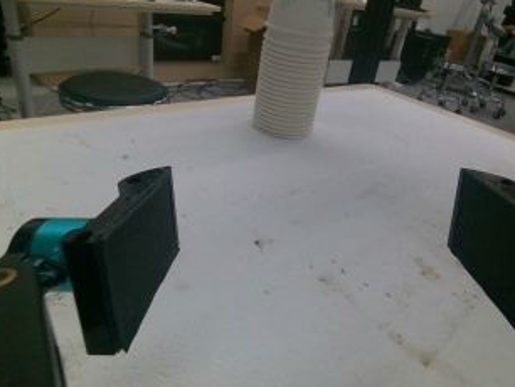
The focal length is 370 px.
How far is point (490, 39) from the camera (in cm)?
364.1
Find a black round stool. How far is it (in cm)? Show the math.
Position in the image: (96, 90)
Edges: (59, 94), (163, 86)
Size in pixels = √((163 − 59)² + (94 − 86)²) = 104 px
Actual size ≈ 29.9 cm
Depth = focal length × actual size / size in pixels = 370 × 29.9 / 104 = 106.4 cm
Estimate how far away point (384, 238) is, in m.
0.274
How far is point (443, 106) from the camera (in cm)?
313.8
